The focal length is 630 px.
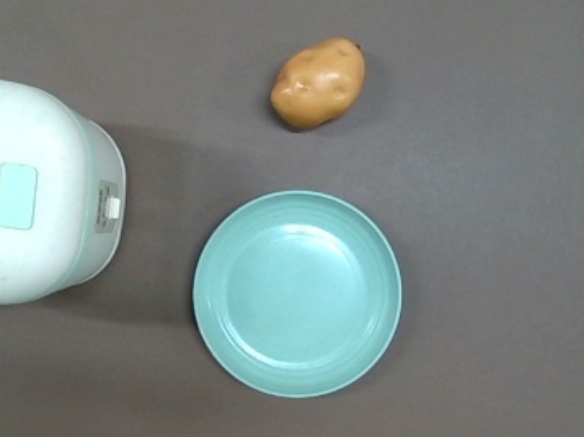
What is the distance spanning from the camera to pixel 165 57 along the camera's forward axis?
0.622 meters

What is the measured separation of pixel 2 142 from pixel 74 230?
0.249 feet

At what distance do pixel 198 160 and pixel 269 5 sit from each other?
162 mm

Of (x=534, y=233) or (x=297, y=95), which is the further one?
(x=534, y=233)

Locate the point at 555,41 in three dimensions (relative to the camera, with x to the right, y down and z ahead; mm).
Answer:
(252, -168, 622)

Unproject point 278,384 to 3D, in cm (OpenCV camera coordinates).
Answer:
(-1.4, 16.2, 60.1)

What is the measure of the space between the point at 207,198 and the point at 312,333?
168 millimetres

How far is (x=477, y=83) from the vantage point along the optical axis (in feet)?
2.040

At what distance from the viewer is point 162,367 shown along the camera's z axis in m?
0.618

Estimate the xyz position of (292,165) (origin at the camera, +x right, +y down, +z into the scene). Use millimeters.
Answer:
(1, -50, 621)

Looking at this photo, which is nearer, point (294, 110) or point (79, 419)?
point (294, 110)

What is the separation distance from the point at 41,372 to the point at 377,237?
361mm

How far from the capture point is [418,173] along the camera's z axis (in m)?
0.621

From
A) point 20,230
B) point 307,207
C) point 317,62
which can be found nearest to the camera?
point 20,230

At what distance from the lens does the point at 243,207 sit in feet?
1.953

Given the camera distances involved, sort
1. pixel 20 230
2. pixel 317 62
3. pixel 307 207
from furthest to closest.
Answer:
1. pixel 307 207
2. pixel 317 62
3. pixel 20 230

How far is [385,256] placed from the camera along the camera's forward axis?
60.0 centimetres

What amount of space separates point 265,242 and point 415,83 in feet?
0.688

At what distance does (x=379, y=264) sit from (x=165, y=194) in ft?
0.718

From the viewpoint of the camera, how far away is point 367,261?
0.608 metres

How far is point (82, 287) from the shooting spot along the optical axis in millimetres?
619

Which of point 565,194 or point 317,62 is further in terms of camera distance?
point 565,194

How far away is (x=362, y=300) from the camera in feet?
2.003
